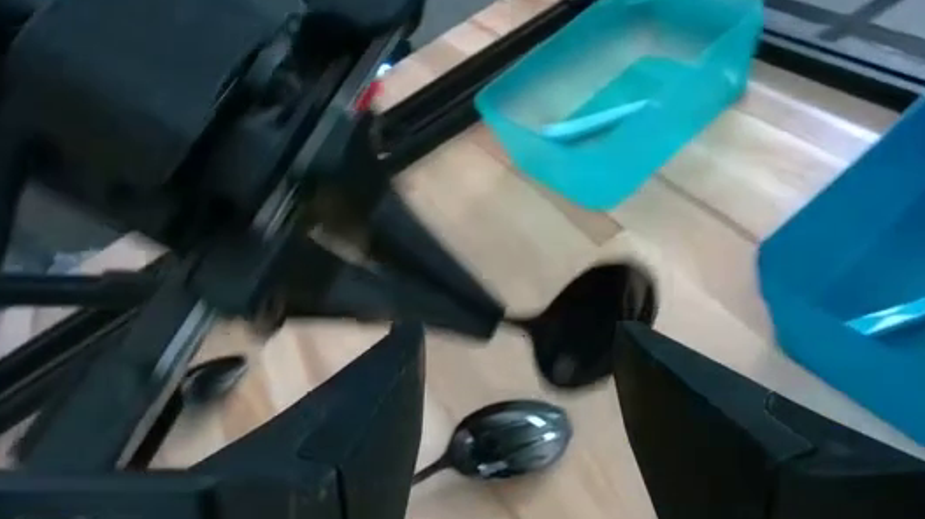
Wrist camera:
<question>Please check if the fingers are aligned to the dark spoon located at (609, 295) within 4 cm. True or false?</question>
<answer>True.</answer>
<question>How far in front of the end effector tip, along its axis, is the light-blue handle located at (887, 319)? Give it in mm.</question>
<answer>153 mm.</answer>
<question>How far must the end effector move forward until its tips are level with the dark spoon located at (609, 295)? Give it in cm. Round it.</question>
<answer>4 cm.</answer>
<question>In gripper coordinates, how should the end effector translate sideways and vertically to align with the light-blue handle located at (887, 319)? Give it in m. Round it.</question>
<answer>Right by 0.19 m, down by 0.07 m.</answer>
